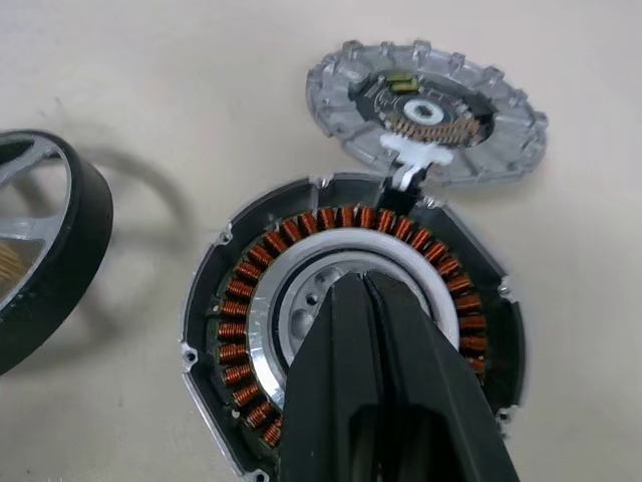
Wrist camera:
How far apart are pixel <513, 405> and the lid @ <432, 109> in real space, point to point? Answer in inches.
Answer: 4.2 inches
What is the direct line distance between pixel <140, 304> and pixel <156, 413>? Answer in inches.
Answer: 1.4 inches
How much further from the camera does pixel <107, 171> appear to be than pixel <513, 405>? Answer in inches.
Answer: 1.8 inches
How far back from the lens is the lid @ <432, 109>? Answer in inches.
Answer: 6.0 inches
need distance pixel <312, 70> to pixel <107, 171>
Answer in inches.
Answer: 3.4 inches
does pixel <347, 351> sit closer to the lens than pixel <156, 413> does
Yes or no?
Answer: yes
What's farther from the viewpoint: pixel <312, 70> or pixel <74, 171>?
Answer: pixel <312, 70>
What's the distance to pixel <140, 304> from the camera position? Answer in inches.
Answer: 5.1 inches
